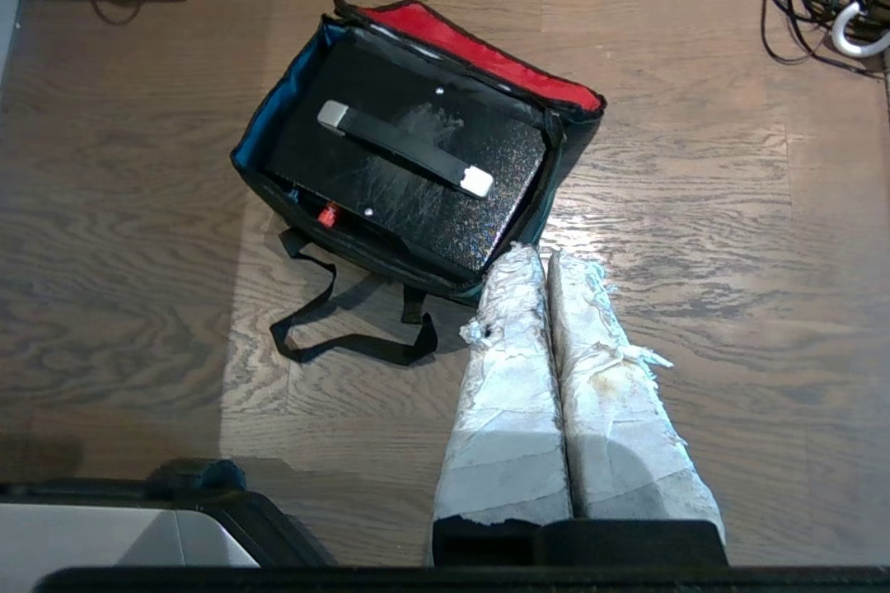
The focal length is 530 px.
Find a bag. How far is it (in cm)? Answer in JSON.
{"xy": [399, 31], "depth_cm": 53.3}
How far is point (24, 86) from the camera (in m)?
0.68
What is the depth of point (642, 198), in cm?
64.0
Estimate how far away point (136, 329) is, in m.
0.62
